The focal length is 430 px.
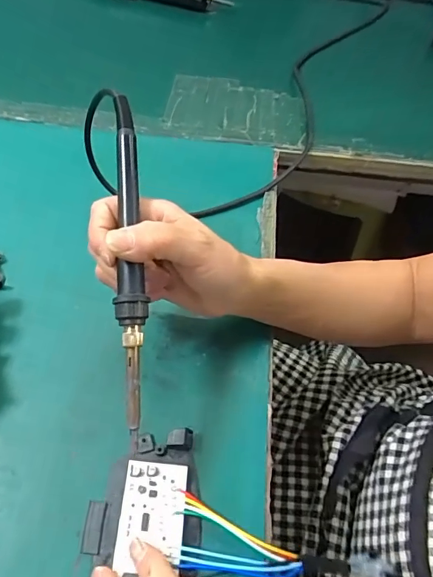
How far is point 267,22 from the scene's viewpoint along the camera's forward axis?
2.142 feet

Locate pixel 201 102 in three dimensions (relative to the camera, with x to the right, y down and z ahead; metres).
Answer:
(-0.020, -0.225, 0.517)

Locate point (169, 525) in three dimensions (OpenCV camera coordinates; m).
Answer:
(-0.029, 0.144, 0.260)

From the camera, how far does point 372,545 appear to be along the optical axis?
14.96 inches

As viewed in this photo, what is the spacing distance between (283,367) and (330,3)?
0.570 metres

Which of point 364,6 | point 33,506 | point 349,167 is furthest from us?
point 364,6

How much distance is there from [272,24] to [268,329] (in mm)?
532

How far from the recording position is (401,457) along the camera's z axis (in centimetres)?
40.7

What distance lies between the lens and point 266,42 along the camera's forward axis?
0.666 meters

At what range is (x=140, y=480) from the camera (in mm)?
272

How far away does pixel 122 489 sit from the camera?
272 millimetres

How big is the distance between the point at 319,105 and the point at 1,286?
1.416 ft

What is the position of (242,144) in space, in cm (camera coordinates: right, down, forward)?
(2.7, -16.0, 47.9)

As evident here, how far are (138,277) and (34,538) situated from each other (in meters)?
0.173

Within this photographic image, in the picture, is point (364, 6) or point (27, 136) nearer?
point (27, 136)

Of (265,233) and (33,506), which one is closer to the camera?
(33,506)

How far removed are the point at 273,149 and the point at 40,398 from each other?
0.351 m

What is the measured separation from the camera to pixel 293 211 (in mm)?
931

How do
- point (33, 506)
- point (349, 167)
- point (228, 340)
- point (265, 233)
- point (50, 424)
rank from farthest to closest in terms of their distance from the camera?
point (349, 167) → point (265, 233) → point (228, 340) → point (50, 424) → point (33, 506)

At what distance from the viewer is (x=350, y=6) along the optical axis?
26.80 inches

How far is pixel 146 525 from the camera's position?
259 millimetres

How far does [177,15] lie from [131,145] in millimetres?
508

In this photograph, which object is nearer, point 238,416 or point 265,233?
point 238,416
